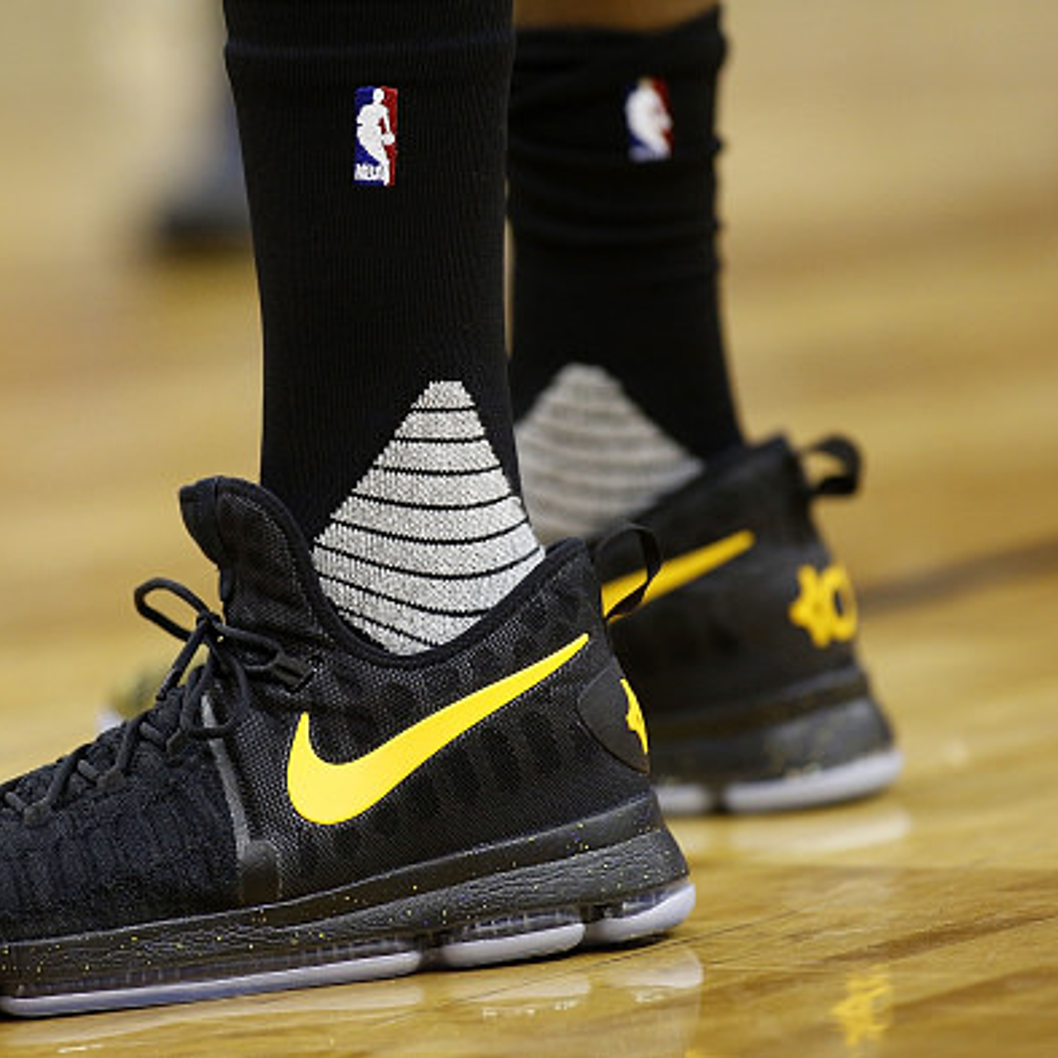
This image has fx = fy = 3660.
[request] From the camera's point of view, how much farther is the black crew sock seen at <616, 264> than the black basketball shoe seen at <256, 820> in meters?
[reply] Measured from the camera, the black crew sock seen at <616, 264> sits behind the black basketball shoe seen at <256, 820> by 0.26 m.
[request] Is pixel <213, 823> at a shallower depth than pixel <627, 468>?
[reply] yes
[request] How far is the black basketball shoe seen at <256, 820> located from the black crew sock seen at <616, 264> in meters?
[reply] The 3D distance between the black basketball shoe seen at <256, 820> and the black crew sock seen at <616, 264> comes to 0.36 m.
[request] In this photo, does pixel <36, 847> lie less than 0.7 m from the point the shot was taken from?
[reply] no
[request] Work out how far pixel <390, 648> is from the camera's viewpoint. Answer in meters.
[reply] Along the camera's viewing axis, pixel <390, 648> is 1.22 m out.
